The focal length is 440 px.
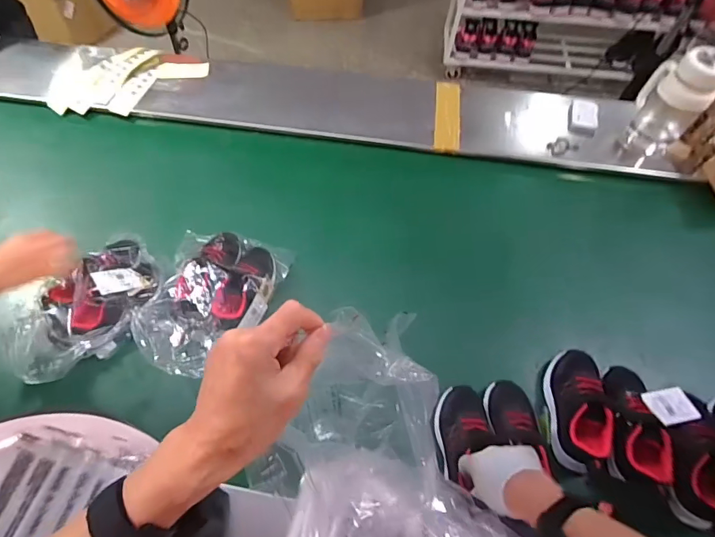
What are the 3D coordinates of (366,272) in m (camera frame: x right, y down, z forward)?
(0.018, 0.011, 1.260)

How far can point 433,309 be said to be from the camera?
1.184 meters

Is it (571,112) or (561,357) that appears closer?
(561,357)

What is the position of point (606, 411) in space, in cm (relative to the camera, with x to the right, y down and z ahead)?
(36.0, 21.0, 70.3)

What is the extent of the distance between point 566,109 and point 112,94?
111.1 cm

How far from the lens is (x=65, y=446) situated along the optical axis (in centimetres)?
60.0

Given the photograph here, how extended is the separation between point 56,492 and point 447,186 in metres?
0.958

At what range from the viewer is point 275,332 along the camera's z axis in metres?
0.299

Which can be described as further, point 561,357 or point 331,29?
point 331,29

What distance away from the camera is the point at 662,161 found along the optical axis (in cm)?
110.8

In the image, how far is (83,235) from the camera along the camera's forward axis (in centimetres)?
97.8

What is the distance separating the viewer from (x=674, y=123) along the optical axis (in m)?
1.038

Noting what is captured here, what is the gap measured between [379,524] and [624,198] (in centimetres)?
90.1

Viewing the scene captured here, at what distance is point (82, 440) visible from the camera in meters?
0.597

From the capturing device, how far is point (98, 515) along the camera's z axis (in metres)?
0.259

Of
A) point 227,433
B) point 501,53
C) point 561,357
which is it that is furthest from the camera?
point 501,53

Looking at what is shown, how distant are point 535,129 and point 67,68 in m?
1.239

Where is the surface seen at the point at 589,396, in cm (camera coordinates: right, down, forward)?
(35.3, 19.8, 73.6)

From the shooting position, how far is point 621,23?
74.12 inches

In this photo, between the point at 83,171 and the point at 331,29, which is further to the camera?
the point at 331,29

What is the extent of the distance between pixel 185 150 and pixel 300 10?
5.557ft

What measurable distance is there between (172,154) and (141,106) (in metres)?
0.164

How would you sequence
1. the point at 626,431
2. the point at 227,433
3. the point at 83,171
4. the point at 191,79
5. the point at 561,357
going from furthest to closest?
1. the point at 191,79
2. the point at 83,171
3. the point at 561,357
4. the point at 626,431
5. the point at 227,433
